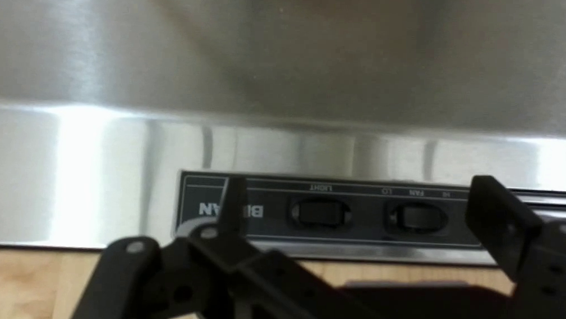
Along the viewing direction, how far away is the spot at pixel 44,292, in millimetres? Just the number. 179
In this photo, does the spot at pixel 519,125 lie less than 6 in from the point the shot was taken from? Nope
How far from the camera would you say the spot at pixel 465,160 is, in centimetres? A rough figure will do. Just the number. 20
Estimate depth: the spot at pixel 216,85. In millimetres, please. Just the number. 180
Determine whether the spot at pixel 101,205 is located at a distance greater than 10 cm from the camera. Yep
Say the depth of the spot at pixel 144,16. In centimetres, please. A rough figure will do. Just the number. 15
